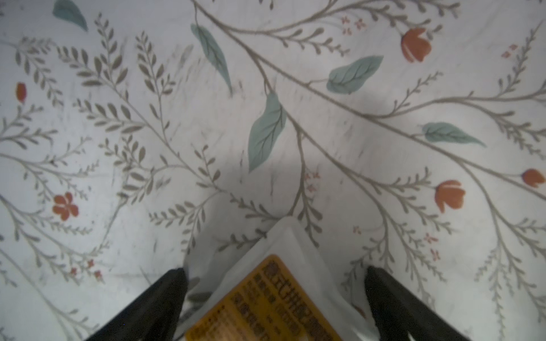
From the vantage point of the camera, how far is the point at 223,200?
0.10 meters

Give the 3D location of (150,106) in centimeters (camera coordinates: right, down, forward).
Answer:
(-6.6, -3.2, 10.3)

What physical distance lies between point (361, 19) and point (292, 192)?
0.09 metres

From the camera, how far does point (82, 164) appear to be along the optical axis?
0.341 feet

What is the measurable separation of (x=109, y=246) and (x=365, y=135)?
147mm

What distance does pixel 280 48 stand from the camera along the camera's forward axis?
0.10 metres

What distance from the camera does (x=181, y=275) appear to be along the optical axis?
0.321 ft

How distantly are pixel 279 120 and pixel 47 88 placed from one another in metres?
0.13

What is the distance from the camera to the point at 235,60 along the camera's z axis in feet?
0.33

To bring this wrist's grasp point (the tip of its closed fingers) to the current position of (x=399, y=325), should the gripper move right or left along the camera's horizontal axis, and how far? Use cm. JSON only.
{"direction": "right", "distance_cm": 4.9}

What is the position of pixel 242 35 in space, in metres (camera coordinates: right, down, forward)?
(-0.016, -0.067, 0.102)

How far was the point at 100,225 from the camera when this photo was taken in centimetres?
10.3

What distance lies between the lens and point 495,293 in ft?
0.31

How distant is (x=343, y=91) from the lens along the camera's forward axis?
0.326 feet

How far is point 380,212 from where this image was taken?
0.10 meters

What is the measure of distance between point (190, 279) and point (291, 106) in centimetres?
10.1

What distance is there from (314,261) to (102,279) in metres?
0.11

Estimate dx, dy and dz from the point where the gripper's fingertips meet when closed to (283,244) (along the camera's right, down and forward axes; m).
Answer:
(0.006, -0.015, 0.002)

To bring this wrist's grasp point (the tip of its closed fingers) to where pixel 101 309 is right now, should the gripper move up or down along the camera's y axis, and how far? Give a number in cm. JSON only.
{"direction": "down", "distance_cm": 1.9}

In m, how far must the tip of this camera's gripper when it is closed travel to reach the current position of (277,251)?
0.01

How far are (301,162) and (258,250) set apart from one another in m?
0.05

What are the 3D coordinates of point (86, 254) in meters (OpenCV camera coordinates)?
(-0.100, 0.043, 0.103)
